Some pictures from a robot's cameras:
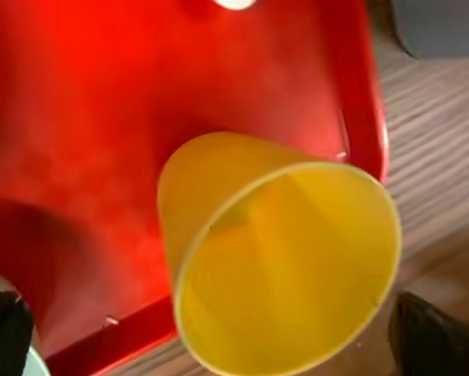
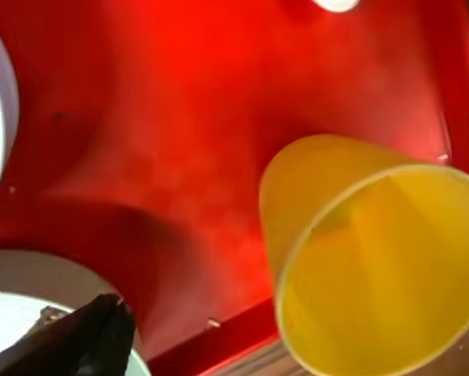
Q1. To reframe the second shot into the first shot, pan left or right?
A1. Right

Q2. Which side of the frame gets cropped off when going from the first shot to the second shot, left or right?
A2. Right

